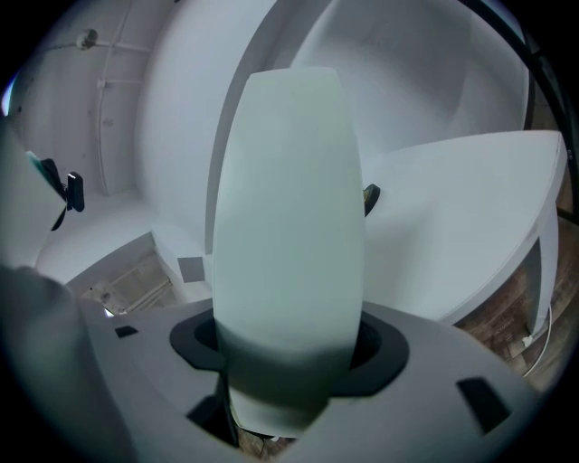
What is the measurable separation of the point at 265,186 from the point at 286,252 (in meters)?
0.034

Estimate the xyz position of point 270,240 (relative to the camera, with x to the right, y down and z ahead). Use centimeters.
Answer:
(-0.9, 0.5, 6.4)

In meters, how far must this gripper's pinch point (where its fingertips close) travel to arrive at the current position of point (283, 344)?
0.048

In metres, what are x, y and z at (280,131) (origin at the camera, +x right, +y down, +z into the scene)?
(-0.006, -0.057, 0.070)

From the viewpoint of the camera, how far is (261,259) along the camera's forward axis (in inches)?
2.48

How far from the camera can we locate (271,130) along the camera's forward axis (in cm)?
7.0

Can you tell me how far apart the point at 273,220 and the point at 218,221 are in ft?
0.095

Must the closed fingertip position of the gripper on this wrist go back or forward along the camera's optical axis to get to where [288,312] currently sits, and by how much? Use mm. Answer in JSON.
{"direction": "back", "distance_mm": 46}

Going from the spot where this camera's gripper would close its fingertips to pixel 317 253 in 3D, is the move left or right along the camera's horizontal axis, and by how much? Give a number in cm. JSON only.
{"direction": "right", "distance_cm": 2.0}

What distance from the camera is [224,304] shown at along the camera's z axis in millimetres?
61

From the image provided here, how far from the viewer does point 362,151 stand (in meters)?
0.495

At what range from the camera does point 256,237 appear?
0.210 ft

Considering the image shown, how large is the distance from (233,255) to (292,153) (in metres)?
0.062

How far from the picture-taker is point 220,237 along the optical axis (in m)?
0.065

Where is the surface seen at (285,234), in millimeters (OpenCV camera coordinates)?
(-2, 3, 64)

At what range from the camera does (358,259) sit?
63mm

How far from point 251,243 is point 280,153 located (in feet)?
0.164

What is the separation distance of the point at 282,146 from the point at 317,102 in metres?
0.047

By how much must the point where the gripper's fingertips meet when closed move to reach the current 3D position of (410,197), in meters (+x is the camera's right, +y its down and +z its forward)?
(0.340, -0.138, 0.194)

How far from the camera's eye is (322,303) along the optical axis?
61mm

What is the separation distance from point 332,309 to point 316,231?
0.131ft

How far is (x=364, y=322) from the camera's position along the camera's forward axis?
63 millimetres
